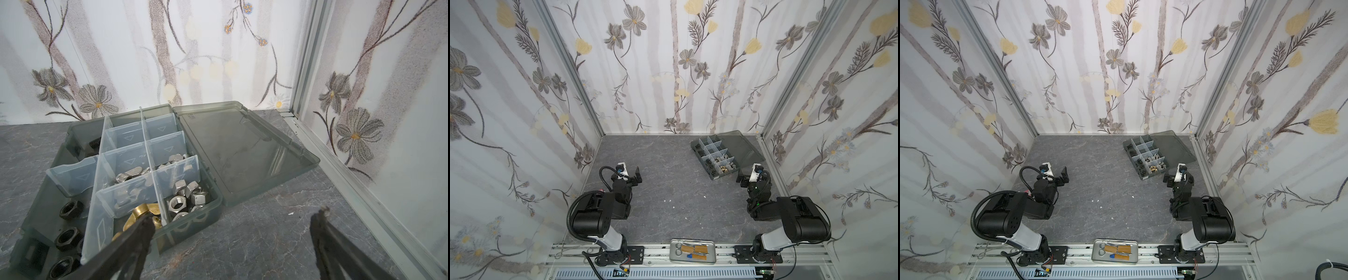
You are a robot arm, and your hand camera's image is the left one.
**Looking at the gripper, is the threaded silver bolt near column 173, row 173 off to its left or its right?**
For the threaded silver bolt near column 173, row 173, it's left.

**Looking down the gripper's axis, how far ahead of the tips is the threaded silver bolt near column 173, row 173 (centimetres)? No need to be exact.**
12 centimetres or so.

